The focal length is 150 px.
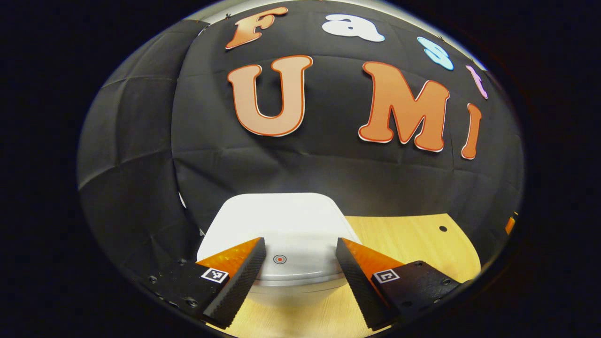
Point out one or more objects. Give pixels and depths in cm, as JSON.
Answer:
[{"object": "garbage bin", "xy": [296, 281], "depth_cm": 13.3}, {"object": "small round button", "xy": [280, 259], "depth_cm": 16.4}]

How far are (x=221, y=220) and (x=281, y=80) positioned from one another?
49.1 centimetres

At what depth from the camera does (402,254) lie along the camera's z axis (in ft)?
1.374

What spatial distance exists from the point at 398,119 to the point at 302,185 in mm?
482

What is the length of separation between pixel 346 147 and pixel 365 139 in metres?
0.074

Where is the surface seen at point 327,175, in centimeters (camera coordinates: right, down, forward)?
(10.8, 1.6, 58.1)

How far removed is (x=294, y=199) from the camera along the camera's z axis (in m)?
0.312

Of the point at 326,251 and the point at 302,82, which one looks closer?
the point at 326,251

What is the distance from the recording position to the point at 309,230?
22.3cm

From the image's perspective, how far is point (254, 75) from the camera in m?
0.429

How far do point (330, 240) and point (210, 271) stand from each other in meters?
0.174

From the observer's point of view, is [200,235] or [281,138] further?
[200,235]

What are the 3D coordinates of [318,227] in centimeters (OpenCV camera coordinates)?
(2.9, 10.4, 22.9)

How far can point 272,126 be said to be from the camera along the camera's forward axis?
0.515 meters

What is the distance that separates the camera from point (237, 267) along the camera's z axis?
86 millimetres

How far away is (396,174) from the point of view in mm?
520

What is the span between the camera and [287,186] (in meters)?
0.650

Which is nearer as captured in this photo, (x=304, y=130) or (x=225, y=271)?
(x=225, y=271)
